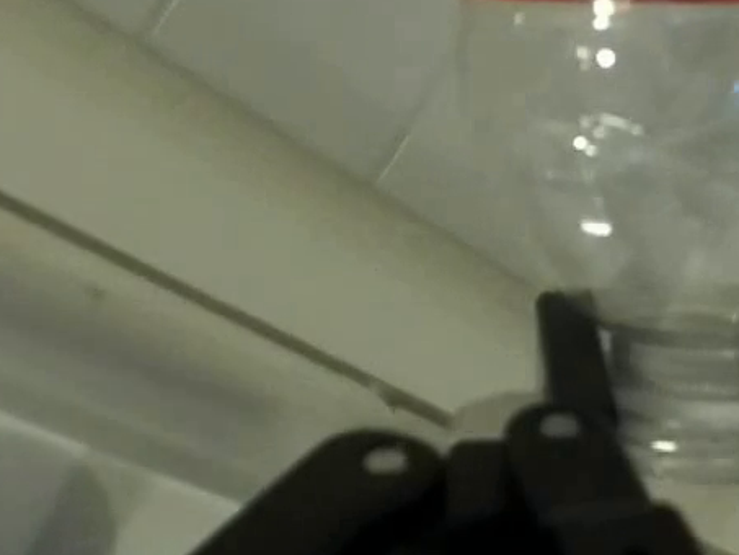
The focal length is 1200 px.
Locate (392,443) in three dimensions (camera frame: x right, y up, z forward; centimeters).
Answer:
(0.2, -1.7, 12.2)

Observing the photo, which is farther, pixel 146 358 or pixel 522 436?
pixel 146 358

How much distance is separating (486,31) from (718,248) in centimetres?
3.9

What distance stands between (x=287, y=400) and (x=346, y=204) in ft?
0.262

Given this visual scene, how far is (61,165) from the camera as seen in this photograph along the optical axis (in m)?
0.406

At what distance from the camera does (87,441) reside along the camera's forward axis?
478mm

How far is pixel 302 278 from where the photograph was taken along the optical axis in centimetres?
45.5

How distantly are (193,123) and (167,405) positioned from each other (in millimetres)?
110

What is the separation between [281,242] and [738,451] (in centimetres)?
31.2

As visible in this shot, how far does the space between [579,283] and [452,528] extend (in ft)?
0.146

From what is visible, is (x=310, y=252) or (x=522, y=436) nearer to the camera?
(x=522, y=436)

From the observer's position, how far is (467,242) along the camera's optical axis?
517mm

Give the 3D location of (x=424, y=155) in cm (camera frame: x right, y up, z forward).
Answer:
(2.3, 5.0, 49.3)

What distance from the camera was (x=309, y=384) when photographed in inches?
18.62

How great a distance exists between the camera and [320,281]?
18.05 inches

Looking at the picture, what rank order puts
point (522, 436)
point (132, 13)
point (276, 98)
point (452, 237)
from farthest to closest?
point (452, 237) > point (276, 98) > point (132, 13) > point (522, 436)

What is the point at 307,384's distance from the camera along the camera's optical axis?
18.62 inches

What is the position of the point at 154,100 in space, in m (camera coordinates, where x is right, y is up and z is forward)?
(-0.074, 0.062, 0.421)

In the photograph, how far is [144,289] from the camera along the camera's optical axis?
433 mm

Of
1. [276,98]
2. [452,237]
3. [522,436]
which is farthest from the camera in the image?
[452,237]

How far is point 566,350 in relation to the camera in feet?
0.478

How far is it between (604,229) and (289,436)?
35.2cm

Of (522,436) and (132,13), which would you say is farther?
(132,13)
